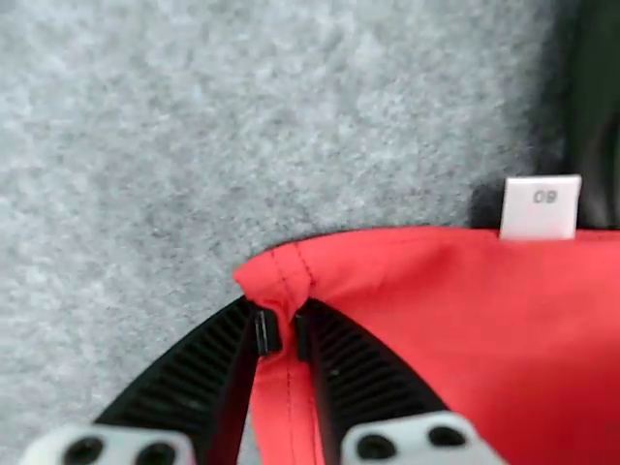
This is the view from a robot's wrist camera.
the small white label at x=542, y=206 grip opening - 16 mm
